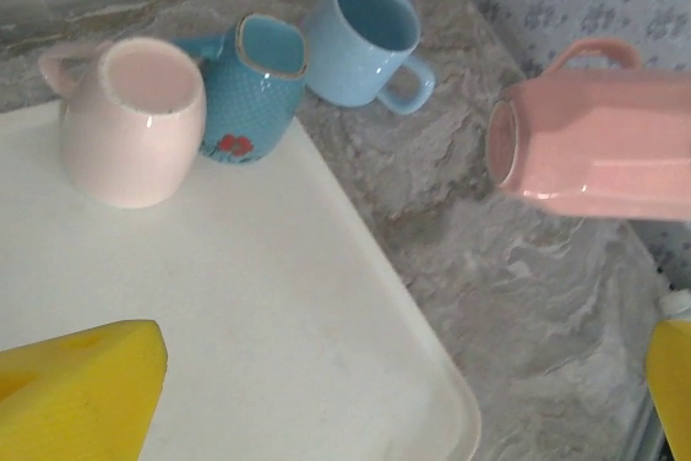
> To widen the gap between the pale pink mug near (131, 126) and the blue mug near (365, 7), which way in the picture should the pale pink mug near (131, 126) be slid, left or right?
left
> If the camera focused exactly on the pale pink mug near (131, 126), would the blue mug near (365, 7) be blurred because it lies behind the focus or in front of the focus?
behind the focus
> If the camera image is displayed rotated a half-turn, which side, right or left, would the blue mug near (365, 7) be on relative to the pale pink mug near (131, 126)?
left
> A robot ignoring depth compares the image sizes of the pale pink mug near (131, 126) and the blue mug near (365, 7). Would it overestimate or underestimate the true size of the blue mug near (365, 7) relative to the pale pink mug near (131, 126)?
underestimate
